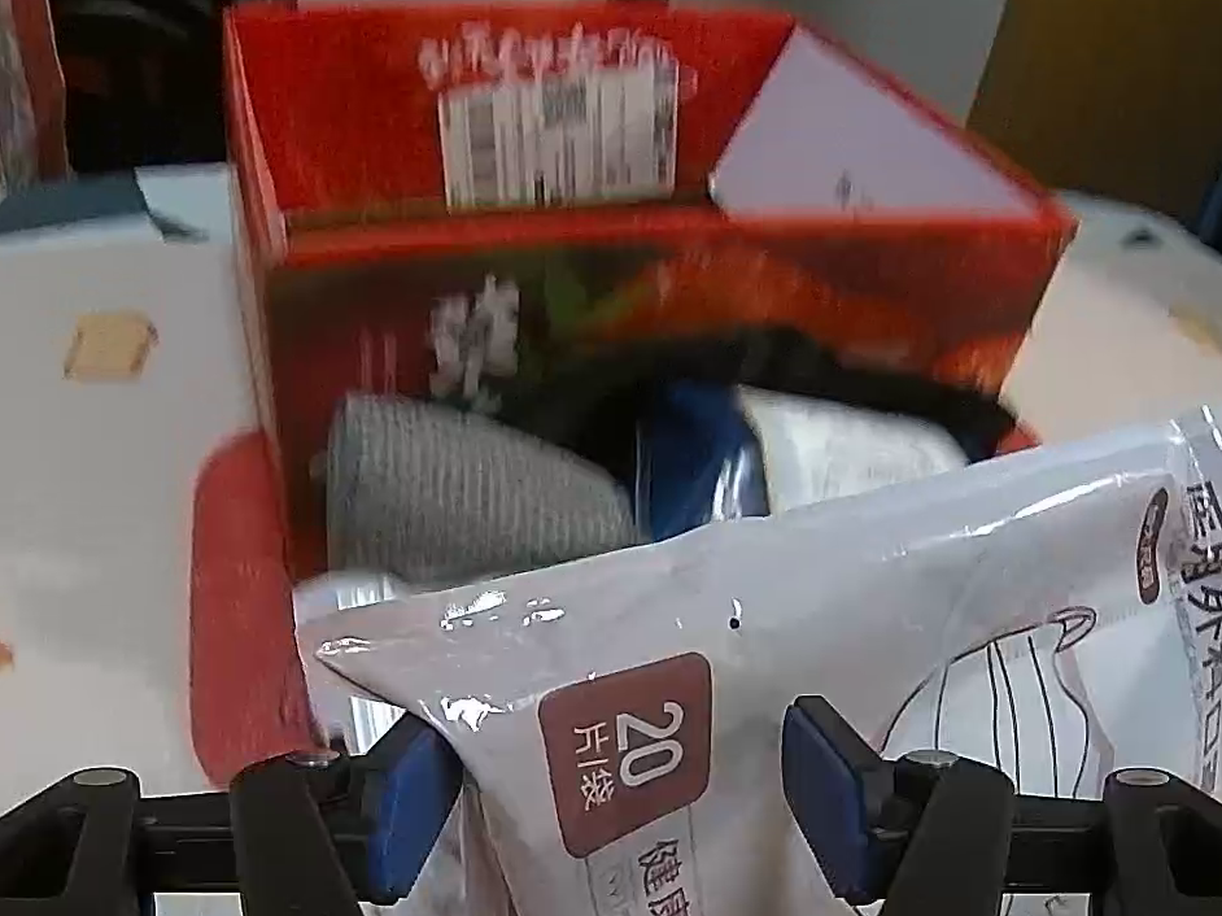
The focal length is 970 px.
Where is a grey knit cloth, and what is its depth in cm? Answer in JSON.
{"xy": [440, 496], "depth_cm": 25.4}
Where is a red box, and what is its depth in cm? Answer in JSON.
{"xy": [361, 116], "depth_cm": 42.8}
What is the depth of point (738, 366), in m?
0.309
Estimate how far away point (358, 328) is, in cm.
25.7
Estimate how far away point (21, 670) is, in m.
0.265
